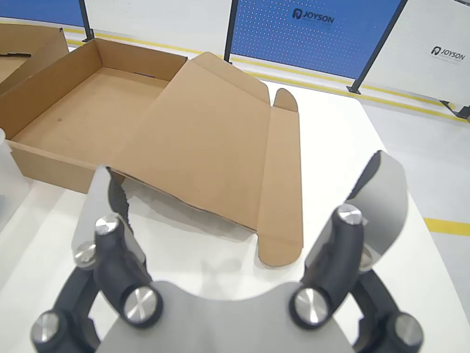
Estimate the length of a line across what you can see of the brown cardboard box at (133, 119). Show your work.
Real span: about 48.3 cm
Opposite edges: (25, 80), (300, 181)
Apparent span = sqrt((300 - 25)^2 + (181 - 80)^2) = 293 px
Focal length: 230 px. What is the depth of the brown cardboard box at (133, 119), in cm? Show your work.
Distance = focal length * real span / apparent span = 230 * 48.3 / 293 = 37.9 cm
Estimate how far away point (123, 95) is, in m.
0.45
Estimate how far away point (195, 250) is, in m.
0.27
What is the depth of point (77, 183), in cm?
28.3
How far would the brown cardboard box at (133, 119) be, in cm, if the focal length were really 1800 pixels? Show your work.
Distance = focal length * real span / apparent span = 1800 * 48.3 / 293 = 296.7 cm
